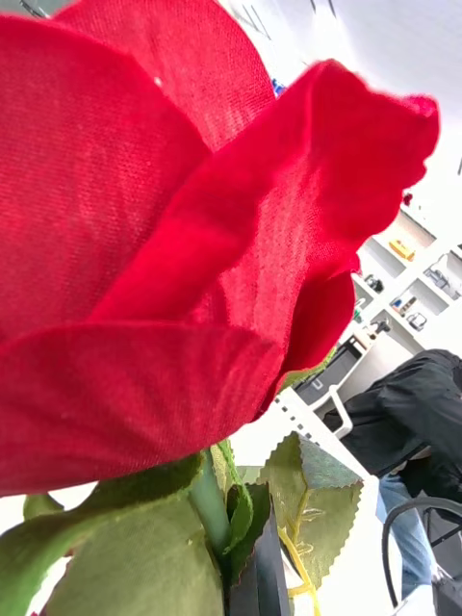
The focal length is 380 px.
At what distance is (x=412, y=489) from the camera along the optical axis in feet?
3.496

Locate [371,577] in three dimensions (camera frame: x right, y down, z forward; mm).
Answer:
(273, 520, 718)

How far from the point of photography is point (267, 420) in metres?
0.831

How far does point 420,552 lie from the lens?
920mm

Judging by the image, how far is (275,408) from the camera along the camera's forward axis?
850mm

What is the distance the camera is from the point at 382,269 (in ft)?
17.827

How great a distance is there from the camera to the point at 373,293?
5.477 meters

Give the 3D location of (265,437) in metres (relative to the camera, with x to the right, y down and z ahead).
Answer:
(0.075, 0.267, 0.779)

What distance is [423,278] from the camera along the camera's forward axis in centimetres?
522.9

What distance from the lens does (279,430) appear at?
0.834m

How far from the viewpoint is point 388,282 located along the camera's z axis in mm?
5404
